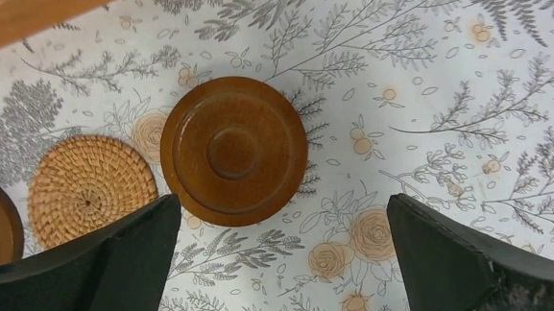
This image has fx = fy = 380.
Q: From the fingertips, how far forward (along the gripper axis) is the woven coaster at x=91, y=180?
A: About 8.9 centimetres.
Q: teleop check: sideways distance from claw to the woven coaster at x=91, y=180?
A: About 15.0 centimetres to the left, I think.
